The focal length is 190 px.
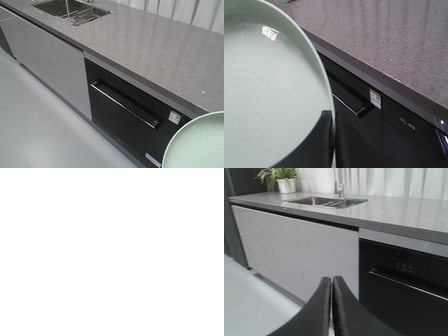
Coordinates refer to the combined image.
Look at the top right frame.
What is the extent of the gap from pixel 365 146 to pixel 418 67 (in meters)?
0.409

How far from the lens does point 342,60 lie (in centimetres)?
61.4

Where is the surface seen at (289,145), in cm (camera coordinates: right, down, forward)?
(-3.7, 4.9, 15.2)

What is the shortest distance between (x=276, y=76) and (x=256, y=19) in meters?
0.051

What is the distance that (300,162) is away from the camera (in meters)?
0.064

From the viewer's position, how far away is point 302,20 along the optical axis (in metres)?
0.813

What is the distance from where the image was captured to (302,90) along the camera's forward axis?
0.159m

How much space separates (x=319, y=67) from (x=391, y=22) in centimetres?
56.3

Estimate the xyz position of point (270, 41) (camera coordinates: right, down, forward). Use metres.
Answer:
(-0.058, -0.037, 0.163)

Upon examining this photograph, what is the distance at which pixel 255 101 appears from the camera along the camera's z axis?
16.0cm

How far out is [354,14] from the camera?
2.387 ft

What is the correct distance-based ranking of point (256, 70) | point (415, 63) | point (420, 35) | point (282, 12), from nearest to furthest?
point (282, 12), point (256, 70), point (415, 63), point (420, 35)

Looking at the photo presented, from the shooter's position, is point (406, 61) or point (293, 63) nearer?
point (293, 63)

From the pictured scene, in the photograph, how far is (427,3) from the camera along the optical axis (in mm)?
703

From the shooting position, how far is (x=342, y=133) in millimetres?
89

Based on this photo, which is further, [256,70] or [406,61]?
[406,61]

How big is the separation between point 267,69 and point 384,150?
2.167 ft

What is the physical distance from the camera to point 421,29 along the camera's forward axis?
0.568 meters

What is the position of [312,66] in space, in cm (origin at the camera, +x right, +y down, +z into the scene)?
(-1.9, -1.4, 15.4)

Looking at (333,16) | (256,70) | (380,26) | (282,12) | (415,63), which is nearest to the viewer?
(282,12)

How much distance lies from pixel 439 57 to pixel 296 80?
0.411m

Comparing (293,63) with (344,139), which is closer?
(344,139)

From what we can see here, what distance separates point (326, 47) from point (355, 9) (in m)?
0.232
